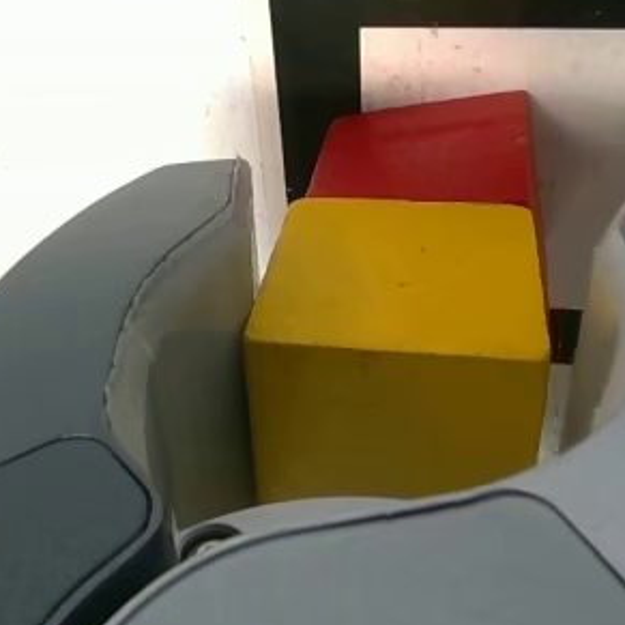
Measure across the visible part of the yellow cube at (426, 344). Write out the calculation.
True span ≈ 3.9 cm
Opposite edges: (245, 352), (545, 339)
Span in the image = √((545 - 245)² + (352 - 339)²) = 300 px
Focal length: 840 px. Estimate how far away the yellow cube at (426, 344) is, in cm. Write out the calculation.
Depth = focal length · true span / span in the image = 840 · 3.9 / 300 = 10.9 cm
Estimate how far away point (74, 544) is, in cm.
6.6
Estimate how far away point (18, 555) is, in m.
0.066
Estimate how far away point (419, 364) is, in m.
0.108
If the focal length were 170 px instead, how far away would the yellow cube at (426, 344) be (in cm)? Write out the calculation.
Depth = focal length · true span / span in the image = 170 · 3.9 / 300 = 2.2 cm
